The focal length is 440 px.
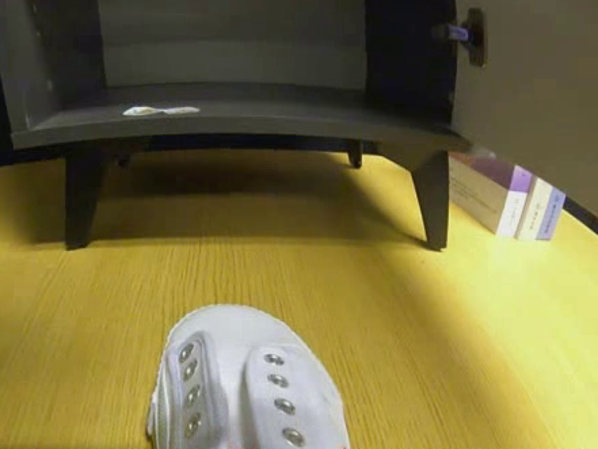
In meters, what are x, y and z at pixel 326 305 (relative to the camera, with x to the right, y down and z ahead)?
(0.019, 0.063, 0.305)

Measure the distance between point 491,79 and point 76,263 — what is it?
14.31 inches

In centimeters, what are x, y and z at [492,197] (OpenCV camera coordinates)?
(22.9, -5.1, 49.2)

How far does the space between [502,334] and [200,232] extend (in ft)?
0.88

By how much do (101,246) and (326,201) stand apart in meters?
0.24

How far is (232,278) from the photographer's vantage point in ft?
1.06

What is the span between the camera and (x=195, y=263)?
33.8 cm

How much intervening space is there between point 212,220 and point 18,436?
0.28 m

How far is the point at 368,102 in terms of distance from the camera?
46.8 centimetres

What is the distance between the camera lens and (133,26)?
21.41 inches

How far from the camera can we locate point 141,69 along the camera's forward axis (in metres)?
0.58

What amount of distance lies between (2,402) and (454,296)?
333mm

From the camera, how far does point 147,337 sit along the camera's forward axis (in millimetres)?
254

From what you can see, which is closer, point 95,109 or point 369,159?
point 95,109

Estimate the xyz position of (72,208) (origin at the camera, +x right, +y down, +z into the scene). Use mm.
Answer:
(-188, -24, 346)

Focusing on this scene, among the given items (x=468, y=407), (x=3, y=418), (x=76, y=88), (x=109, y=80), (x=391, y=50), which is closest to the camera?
(x=3, y=418)

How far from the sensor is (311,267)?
13.73 inches

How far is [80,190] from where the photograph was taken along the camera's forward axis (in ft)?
1.14

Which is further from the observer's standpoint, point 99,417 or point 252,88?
point 252,88

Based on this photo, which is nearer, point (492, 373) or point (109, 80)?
point (492, 373)

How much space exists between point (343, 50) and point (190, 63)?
8.38 inches

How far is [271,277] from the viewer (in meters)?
0.33

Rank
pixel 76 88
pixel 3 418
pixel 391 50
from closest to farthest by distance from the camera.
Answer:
pixel 3 418
pixel 76 88
pixel 391 50
